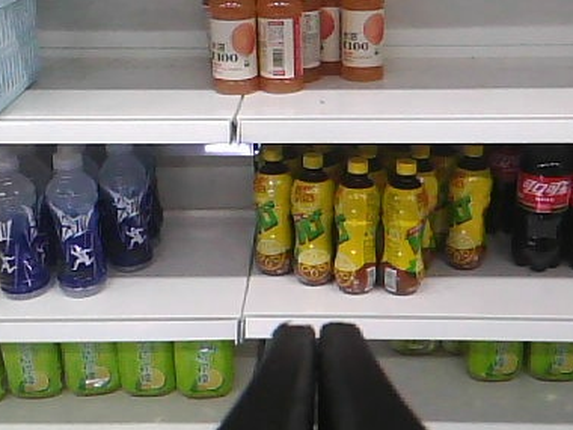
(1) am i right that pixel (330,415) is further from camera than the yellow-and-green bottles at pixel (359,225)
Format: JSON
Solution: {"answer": false}
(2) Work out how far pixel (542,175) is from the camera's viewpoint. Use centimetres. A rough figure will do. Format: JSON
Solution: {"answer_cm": 110}
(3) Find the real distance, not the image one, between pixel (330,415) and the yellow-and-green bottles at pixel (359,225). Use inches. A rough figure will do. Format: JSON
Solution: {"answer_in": 39}
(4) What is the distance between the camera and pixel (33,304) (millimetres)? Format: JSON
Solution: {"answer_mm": 1121}
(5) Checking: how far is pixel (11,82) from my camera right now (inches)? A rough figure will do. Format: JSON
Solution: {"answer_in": 39}
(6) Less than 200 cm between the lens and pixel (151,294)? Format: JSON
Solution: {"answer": true}
